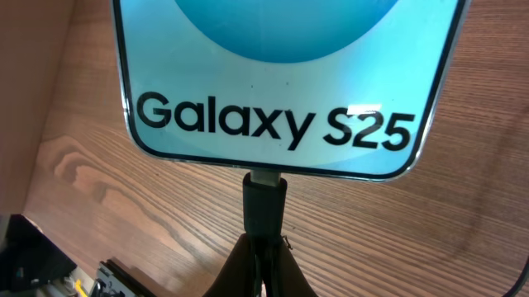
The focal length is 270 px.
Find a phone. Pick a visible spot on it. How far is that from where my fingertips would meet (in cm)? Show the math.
Where the fingertips would meet: at (261, 246), depth ≈ 9.5 cm
Phone: at (287, 86), depth ≈ 5.5 cm
Ahead = object depth - fingertip depth = 5.5 - 9.5 = -4.0 cm
Right of the fingertips ≈ 0.5 cm
Down from the fingertips ≈ -4.8 cm
Distance = sqrt(ahead^2 + right^2 + down^2) = sqrt((-4.0)^2 + 0.5^2 + (-4.8)^2) = 6.3 cm
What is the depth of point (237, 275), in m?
0.064
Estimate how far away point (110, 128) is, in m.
0.540
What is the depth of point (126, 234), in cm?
47.6
